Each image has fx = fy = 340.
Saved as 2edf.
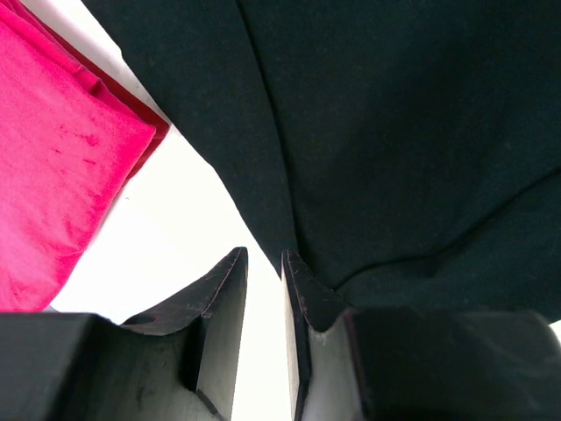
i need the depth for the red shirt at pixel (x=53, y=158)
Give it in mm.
roughly 210 millimeters
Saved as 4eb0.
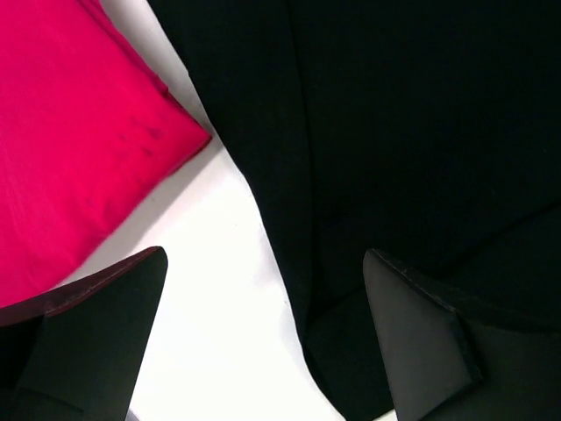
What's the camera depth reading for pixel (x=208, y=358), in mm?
roughly 328 millimeters
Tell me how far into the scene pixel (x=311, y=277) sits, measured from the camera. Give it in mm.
roughly 277 millimeters
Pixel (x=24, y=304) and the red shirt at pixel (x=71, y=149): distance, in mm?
roughly 189 millimeters
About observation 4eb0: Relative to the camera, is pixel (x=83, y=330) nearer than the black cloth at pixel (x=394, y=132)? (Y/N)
Y
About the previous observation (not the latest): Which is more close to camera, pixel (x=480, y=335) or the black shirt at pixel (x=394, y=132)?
pixel (x=480, y=335)
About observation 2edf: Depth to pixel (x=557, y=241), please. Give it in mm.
roughly 196 millimeters
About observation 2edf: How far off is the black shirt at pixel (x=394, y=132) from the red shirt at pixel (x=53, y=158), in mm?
roughly 209 millimeters
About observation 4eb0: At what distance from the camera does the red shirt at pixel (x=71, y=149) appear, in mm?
roughly 240 millimeters
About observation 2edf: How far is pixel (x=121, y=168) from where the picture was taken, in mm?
roughly 218 millimeters
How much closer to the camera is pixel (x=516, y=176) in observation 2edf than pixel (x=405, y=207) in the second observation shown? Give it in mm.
63 millimeters
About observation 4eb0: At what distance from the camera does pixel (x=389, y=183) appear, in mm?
roughly 255 millimeters
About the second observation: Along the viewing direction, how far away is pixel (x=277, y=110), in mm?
roughly 263 millimeters
